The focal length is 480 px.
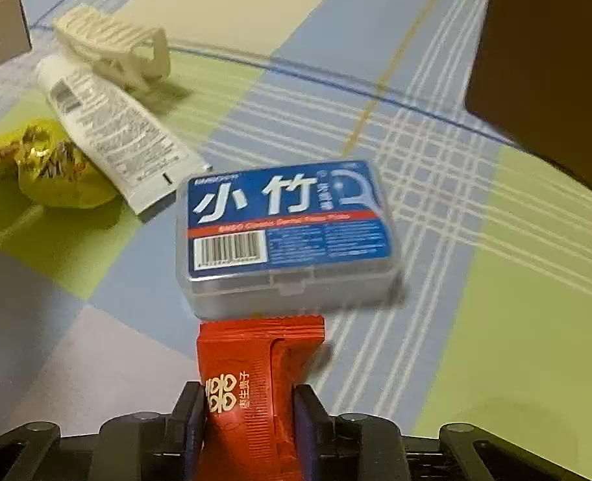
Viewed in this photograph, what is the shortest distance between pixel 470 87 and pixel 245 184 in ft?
0.467

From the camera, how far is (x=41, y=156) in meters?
0.223

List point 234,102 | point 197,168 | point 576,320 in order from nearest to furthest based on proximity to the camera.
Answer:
point 576,320, point 197,168, point 234,102

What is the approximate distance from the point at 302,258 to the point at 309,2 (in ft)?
0.766

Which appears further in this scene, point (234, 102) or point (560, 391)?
point (234, 102)

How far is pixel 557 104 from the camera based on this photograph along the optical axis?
21.3 centimetres

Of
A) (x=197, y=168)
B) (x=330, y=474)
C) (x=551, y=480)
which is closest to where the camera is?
(x=551, y=480)

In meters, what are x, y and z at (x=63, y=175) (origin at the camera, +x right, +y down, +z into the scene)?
(-0.115, -0.034, 0.223)

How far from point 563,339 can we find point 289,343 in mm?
127

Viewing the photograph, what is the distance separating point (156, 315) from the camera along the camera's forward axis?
196mm

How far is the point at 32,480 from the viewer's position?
0.205 feet

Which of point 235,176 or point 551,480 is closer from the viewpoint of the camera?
point 551,480

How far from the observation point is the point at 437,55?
0.290m

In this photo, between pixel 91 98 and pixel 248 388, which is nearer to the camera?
pixel 248 388

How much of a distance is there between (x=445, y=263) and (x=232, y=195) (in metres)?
0.097

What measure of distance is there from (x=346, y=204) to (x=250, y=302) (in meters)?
0.053

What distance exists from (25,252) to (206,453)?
151 millimetres

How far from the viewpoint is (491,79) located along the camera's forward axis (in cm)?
23.3

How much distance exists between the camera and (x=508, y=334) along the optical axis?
0.622 ft

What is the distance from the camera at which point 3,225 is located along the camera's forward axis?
0.224 metres

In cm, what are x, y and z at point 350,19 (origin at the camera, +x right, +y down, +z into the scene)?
(4.0, -15.3, 31.1)

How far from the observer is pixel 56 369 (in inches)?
7.16

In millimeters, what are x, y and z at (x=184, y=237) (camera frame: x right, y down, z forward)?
(-43, -1, 182)
